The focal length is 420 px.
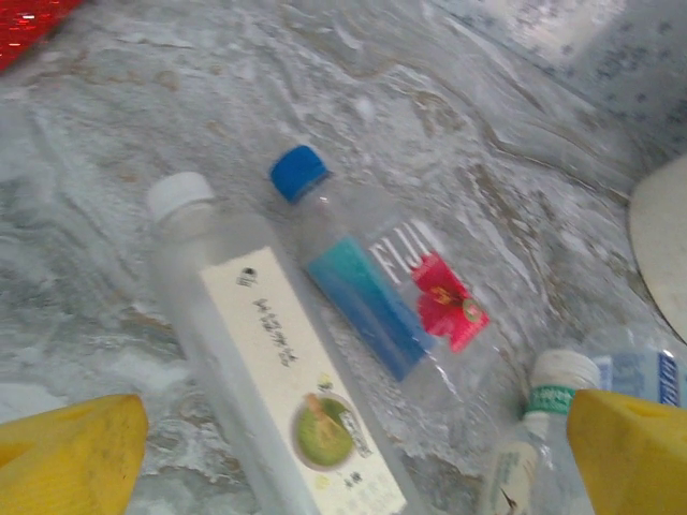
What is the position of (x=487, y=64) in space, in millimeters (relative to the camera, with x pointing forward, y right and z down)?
(411, 137, -190)

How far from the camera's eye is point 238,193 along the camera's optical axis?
10.05 inches

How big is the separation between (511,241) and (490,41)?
23.2cm

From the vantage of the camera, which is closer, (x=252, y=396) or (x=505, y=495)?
(x=252, y=396)

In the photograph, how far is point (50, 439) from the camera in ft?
0.230

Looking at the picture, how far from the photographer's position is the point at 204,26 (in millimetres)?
290

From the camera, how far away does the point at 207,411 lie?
0.678 feet

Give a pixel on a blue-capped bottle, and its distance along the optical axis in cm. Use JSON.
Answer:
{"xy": [360, 284], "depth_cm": 21.8}

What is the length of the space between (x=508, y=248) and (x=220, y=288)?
23.9cm

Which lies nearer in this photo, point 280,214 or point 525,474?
point 525,474

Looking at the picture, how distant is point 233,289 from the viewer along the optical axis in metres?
0.174

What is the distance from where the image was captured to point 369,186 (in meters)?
0.298

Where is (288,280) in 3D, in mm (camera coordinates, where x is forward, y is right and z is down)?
(186, -27, 10)

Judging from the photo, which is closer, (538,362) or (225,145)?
(225,145)

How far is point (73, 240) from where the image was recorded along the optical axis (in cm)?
21.0

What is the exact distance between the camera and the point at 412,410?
250mm

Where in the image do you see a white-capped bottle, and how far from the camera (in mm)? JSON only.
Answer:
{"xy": [281, 370], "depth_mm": 170}

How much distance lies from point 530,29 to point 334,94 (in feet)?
0.894
